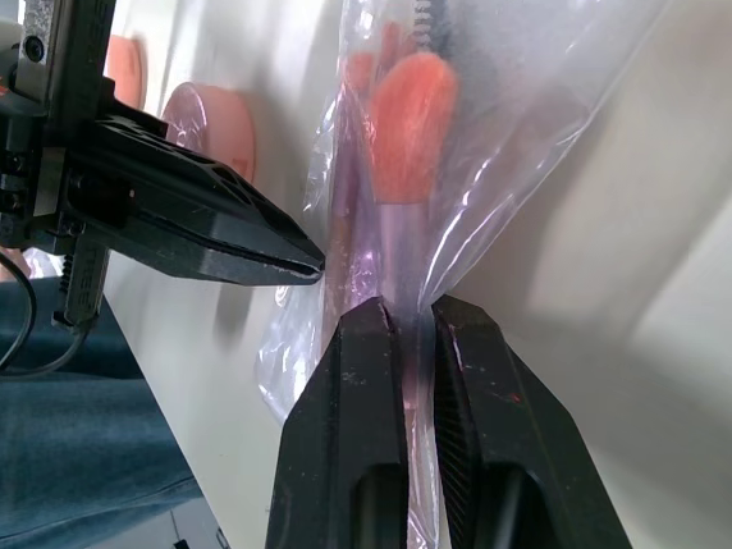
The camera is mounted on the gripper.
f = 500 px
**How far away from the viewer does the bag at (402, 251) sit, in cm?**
9.0

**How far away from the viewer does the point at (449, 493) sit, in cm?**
7.4

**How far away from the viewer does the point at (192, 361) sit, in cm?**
20.9

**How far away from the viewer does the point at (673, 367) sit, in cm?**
7.2

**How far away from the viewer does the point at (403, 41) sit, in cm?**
9.6

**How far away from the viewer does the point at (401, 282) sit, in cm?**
9.0

